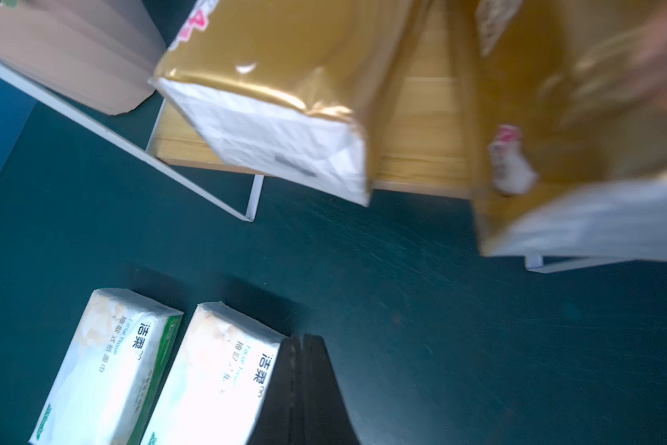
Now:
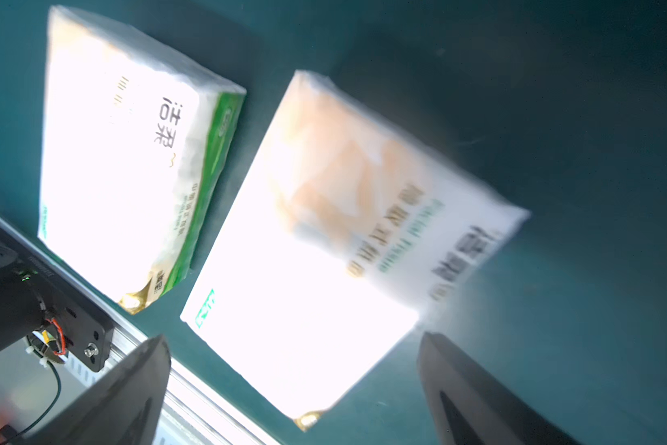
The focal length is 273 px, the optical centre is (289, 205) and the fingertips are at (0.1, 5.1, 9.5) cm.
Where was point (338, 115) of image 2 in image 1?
[211, 320]
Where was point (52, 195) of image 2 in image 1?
[58, 398]
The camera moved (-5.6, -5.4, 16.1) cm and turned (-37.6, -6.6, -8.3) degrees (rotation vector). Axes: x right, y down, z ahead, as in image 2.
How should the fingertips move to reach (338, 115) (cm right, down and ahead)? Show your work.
In image 1: (211, 320)
Lens distortion: small
With the camera's turn undone = (211, 320) rotated by (37.6, 6.6, 8.3) degrees = (245, 123)
Parallax in x = 245 − 338 = -93 px
Pixels from centre = 245 − 289 = -44 px
Depth = (focal length × move right − pixels from centre × move ahead) ÷ parallax = (273 × (-5.6) − (-44) × 16.1) ÷ (-93) = (-1528.8 − (-708.4)) ÷ (-93) = -820.4 ÷ (-93) = 8.8 cm
Right of the camera ≈ 1.6 cm
Down from the camera ≈ -2.7 cm
From the fingertips = (right, down, depth) − fingertips = (1.6, -2.7, 8.8) − (0.1, 5.1, 9.5) = (1.5, -7.8, -0.7) cm
Would closing now pinch that exact spot? no
